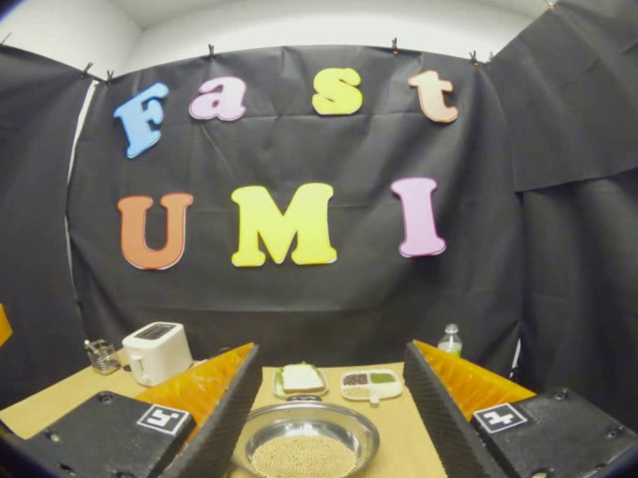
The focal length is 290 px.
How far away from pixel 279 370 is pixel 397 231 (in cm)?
62.8

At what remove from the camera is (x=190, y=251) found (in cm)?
94.0

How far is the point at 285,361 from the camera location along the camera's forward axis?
3.021 feet

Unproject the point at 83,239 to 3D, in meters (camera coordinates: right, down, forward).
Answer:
(-0.925, 0.004, 0.831)

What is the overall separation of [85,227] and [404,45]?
1.700 meters

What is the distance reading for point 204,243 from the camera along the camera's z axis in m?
0.948

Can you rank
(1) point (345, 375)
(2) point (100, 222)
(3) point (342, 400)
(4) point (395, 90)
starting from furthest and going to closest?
1. (4) point (395, 90)
2. (2) point (100, 222)
3. (1) point (345, 375)
4. (3) point (342, 400)

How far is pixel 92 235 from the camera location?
84.6 centimetres

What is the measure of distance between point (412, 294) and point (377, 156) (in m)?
0.567

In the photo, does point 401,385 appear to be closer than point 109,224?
Yes

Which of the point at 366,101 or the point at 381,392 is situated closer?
the point at 381,392

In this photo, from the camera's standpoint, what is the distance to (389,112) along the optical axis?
98.8 cm

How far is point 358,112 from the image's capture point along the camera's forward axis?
1.001 metres

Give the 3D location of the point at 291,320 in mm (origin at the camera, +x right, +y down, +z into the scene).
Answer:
(-95, 313, 930)

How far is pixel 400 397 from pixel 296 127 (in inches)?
41.61

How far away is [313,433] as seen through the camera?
472 millimetres

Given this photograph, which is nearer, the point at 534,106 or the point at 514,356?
the point at 534,106

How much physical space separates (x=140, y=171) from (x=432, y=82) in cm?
127.2

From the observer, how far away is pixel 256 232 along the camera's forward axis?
97.3 centimetres

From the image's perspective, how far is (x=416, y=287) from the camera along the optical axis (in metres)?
0.932

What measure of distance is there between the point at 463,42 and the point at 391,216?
1278mm

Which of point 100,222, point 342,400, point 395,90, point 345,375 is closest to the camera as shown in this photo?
point 342,400

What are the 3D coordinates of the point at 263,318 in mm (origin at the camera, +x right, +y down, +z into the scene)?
(-189, 308, 929)
